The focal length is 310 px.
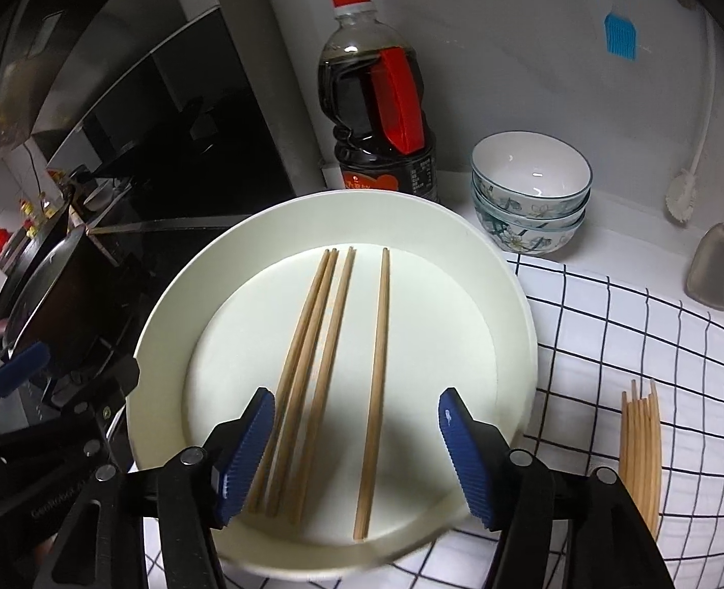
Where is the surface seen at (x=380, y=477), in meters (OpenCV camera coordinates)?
(0.012, 0.113, 0.172)

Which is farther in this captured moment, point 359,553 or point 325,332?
point 325,332

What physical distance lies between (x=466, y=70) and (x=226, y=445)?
357 mm

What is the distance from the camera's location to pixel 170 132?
13.23 inches

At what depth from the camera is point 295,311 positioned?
0.270 meters

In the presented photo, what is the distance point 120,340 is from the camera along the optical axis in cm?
27.1

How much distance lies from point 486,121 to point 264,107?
0.783 ft

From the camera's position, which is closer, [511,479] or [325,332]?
[511,479]

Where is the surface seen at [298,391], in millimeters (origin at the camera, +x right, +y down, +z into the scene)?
(-46, 70, 217)

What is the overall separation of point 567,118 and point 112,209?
1.198 metres

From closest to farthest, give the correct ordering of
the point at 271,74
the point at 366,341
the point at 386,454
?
the point at 386,454, the point at 366,341, the point at 271,74

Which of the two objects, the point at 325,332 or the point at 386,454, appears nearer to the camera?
the point at 386,454

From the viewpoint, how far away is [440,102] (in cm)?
29.1

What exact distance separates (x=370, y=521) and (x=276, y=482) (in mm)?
68

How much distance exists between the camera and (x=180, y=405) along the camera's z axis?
229mm

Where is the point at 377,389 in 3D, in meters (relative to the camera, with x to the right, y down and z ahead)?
(0.011, 0.065, 0.209)

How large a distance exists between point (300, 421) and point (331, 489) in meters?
0.055

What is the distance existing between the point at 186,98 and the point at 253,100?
0.343 ft

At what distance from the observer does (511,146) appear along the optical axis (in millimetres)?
262

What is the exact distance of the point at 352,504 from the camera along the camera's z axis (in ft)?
0.535

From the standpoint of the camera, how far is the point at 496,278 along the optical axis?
0.196 meters

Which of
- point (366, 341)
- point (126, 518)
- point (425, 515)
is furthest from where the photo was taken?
point (366, 341)

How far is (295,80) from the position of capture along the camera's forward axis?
314mm
